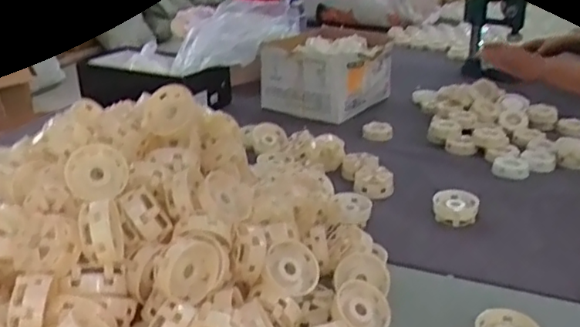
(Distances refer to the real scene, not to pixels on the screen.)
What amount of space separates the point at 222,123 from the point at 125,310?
31.5 cm

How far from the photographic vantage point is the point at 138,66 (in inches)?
55.54

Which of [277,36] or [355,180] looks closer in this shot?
[355,180]

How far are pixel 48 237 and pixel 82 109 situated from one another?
34.1 centimetres

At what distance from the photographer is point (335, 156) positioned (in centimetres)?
107.8

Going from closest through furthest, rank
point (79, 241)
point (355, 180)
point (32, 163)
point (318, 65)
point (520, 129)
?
point (79, 241) < point (32, 163) < point (355, 180) < point (520, 129) < point (318, 65)

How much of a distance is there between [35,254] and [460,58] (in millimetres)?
1502

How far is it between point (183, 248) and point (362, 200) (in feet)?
1.335

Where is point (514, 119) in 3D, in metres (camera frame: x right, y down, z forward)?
(0.447, -0.087, 1.205)

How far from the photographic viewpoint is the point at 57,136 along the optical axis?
2.438 ft

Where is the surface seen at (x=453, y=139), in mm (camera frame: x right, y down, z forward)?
(313, -45, 1157)

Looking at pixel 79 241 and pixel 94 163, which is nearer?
pixel 79 241

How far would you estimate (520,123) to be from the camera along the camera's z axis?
46.64 inches

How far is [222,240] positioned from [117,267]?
11.3cm

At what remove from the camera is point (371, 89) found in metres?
1.358

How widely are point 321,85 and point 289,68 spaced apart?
84 millimetres

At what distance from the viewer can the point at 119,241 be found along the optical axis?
0.648 meters

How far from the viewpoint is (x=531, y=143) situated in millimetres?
1177

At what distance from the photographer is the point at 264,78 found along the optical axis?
4.642 feet

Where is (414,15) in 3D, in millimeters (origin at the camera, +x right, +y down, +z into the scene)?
(435, -515, 2113)

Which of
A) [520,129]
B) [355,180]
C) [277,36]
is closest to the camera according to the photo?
[355,180]

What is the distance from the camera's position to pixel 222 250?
64.7 cm

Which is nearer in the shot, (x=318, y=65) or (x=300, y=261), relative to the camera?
(x=300, y=261)
